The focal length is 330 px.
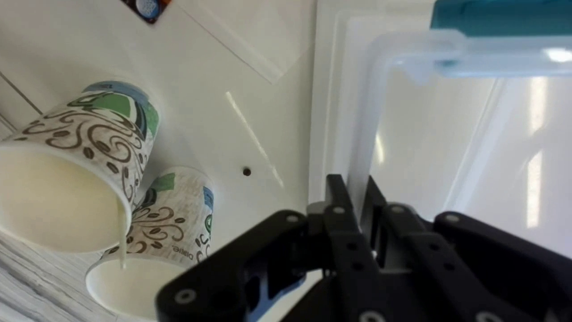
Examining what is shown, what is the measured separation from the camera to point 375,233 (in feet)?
0.44

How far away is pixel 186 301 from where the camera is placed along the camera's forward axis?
0.08 metres

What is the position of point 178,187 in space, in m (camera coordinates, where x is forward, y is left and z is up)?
(0.291, 0.097, -0.022)

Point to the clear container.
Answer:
[366,116]

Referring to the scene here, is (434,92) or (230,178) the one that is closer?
(434,92)

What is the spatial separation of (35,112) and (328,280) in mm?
297

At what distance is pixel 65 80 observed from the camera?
0.852 ft

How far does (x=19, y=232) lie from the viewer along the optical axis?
7.82 inches

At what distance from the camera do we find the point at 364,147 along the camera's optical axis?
0.474 ft

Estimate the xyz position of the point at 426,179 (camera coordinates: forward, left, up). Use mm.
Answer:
(327, -138, -17)

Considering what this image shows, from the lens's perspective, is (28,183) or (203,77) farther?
(203,77)

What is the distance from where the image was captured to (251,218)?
35.7 cm

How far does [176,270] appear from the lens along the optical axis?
23.0 cm

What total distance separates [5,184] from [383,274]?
8.02 inches

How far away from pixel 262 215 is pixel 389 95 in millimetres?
179

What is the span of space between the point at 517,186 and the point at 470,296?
0.32m

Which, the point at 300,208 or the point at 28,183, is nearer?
the point at 28,183

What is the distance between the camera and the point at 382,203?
13.5 cm
